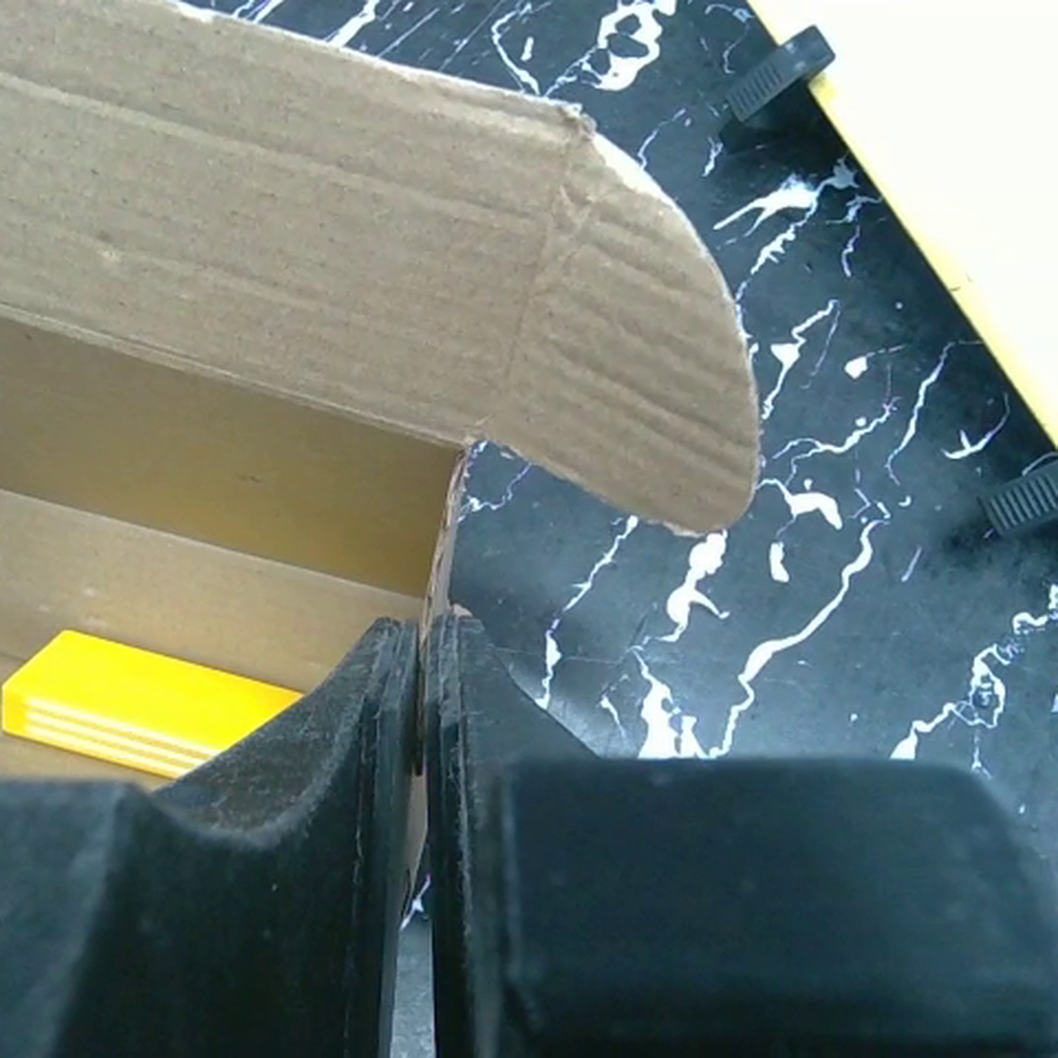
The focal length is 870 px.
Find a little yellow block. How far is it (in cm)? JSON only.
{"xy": [131, 706], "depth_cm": 20.4}
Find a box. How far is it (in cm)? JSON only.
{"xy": [155, 298], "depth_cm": 12.7}
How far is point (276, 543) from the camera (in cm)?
20.1
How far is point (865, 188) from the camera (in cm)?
28.1
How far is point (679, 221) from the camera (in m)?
0.10
